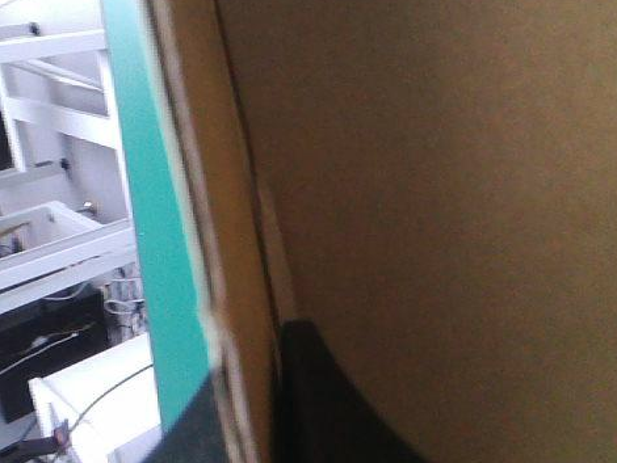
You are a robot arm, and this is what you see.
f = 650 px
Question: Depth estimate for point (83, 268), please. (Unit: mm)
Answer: 2144 mm

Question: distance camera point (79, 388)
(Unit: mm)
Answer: 1795 mm

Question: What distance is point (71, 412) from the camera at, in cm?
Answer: 168.5 cm

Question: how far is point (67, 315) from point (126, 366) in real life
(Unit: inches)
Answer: 19.2 in

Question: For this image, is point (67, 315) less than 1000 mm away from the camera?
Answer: no

